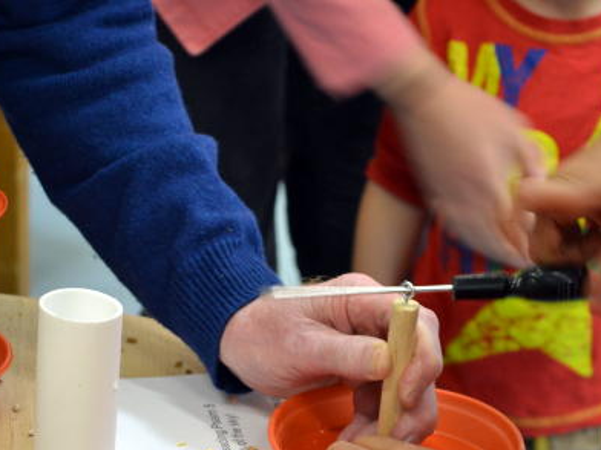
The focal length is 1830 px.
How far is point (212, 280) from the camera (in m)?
1.211
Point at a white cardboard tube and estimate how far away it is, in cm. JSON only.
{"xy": [74, 412], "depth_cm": 102.0}
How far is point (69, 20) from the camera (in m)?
1.230
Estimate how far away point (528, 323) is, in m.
1.520
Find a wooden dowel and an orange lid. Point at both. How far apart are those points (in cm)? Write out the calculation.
Wooden dowel: at (399, 360), depth ~ 110.0 cm
Orange lid: at (336, 410), depth ~ 120.3 cm
Gap in the image plane ~ 4.7 cm
Depth gap = 120.3 - 110.0 = 10.3 cm
Total distance = sqrt(gap in the image plane**2 + depth gap**2) = sqrt(4.7**2 + 10.3**2) = 11.3 cm
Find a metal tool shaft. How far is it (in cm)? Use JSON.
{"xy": [350, 290], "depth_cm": 111.3}
